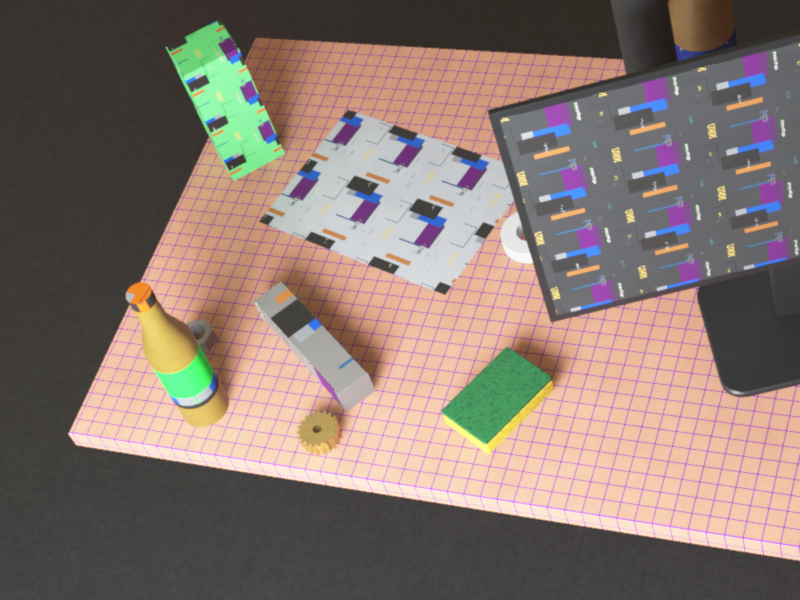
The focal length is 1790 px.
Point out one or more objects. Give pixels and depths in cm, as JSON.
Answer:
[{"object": "box", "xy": [226, 99], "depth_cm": 228.6}]

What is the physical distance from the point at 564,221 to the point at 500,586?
36.23 inches

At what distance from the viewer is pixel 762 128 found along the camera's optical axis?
1.77 m

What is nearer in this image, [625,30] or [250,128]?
[625,30]

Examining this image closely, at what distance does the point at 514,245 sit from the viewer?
7.151ft

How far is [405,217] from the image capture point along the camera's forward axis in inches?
89.55

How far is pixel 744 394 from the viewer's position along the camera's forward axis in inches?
78.26

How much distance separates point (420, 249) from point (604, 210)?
1.433 feet

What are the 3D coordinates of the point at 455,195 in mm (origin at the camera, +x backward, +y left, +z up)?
(-2276, -71, 133)

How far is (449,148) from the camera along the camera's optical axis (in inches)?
91.63

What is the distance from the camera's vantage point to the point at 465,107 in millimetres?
2365

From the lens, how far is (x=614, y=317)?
2.10 meters

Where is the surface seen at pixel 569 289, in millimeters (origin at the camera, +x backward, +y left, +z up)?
(-1936, -183, 11)

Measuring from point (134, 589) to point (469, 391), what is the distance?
0.93 meters

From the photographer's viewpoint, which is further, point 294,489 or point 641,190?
point 294,489

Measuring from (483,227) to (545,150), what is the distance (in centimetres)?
47.6

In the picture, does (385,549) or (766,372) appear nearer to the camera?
(766,372)

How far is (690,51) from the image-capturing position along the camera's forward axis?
2122mm
